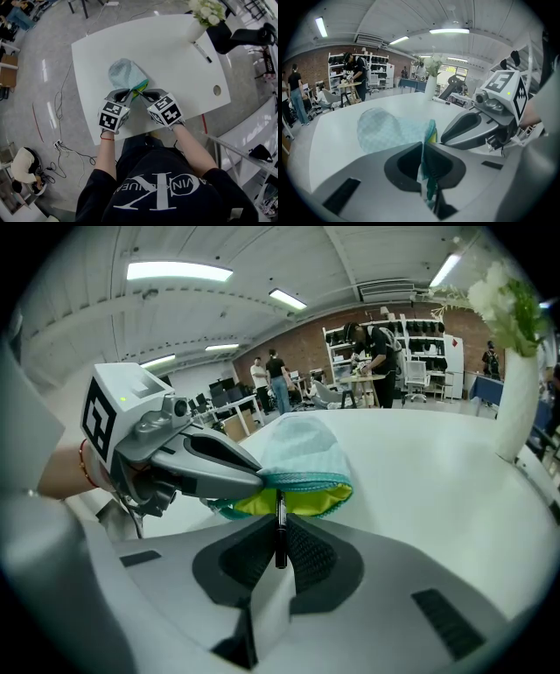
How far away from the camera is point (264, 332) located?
385.0cm

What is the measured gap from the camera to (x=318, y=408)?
2828 mm

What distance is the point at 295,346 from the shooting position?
3.72 m

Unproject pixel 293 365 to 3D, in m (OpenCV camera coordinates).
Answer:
(0.430, -2.920, 4.128)

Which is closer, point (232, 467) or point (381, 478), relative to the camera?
point (232, 467)

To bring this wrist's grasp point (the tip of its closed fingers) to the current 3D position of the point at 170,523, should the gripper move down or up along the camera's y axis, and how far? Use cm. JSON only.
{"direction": "down", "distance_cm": 8.0}

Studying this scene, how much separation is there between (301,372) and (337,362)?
1333 mm

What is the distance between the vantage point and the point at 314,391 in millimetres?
2612

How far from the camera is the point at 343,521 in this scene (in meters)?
0.13

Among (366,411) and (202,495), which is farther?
(366,411)

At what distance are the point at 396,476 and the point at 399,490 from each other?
0.085 feet

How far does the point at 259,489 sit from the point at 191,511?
17.0 centimetres

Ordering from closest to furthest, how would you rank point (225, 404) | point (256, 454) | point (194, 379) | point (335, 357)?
point (256, 454)
point (225, 404)
point (335, 357)
point (194, 379)

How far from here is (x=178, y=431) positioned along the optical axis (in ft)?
0.39

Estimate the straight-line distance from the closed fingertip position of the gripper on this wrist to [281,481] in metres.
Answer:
0.03

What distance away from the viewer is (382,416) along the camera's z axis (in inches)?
11.99

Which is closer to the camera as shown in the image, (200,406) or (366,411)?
(366,411)

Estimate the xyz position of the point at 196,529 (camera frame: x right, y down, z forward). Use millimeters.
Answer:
(-127, 119, 162)

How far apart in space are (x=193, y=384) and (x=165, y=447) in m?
5.82

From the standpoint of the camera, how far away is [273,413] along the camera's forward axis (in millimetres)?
3839

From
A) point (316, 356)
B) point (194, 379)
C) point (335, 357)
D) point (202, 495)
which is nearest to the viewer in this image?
point (202, 495)

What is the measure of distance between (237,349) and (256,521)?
20.348ft

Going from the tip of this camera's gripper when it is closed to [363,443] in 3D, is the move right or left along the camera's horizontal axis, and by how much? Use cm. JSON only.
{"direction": "right", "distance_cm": 16.7}

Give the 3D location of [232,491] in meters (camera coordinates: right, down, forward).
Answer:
(-0.044, 0.038, 0.113)

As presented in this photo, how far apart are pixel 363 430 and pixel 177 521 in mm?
420

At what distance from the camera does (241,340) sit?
3924mm

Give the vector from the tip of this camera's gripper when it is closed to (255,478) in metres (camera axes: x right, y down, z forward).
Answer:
(-0.017, -0.025, 0.015)
